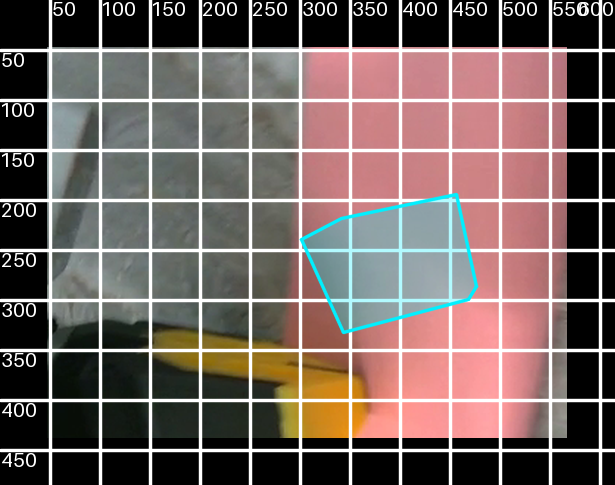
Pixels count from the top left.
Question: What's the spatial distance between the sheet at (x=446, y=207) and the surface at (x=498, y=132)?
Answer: 2.3 cm

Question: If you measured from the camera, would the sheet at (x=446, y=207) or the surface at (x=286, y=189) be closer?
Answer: the sheet at (x=446, y=207)

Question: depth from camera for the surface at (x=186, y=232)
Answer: 21.6 cm

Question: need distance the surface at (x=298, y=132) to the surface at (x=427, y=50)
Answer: 4.7 cm

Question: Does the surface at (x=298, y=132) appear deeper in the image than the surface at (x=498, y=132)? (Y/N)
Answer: Y

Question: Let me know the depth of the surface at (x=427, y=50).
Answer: 15.1 cm

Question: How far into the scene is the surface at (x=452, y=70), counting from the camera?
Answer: 14.7 cm

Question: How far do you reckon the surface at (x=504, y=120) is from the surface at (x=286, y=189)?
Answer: 7.2 cm

